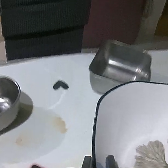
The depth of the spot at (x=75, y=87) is 373 mm.
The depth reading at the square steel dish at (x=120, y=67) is 435 mm.
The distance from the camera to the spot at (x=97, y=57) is 392 mm.
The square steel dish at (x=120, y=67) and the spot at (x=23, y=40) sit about 533 mm from each other.
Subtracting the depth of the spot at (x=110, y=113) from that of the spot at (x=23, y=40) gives 640 mm.
